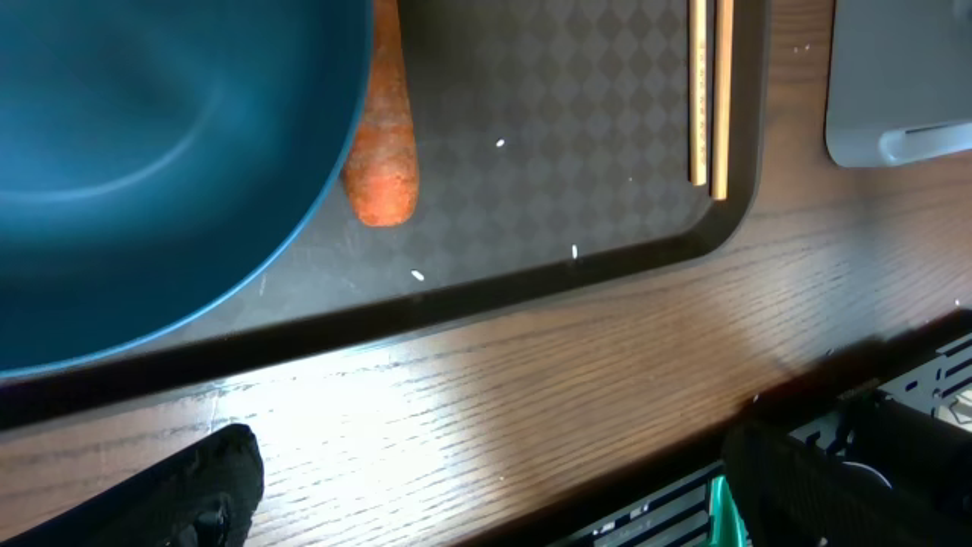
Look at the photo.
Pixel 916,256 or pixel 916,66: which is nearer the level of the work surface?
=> It's pixel 916,256.
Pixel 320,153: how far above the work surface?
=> It's 41 millimetres up.
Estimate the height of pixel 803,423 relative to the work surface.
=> It's 25 millimetres up.
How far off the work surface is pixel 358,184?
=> It's 27 millimetres up.
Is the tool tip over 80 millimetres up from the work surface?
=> Yes
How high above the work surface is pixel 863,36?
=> Its height is 21 millimetres.
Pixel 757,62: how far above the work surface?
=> Its height is 15 millimetres.
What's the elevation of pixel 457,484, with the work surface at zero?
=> It's 0 millimetres up.
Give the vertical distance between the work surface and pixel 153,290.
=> Its height is 32 millimetres.
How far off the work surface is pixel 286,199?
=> Its height is 36 millimetres.
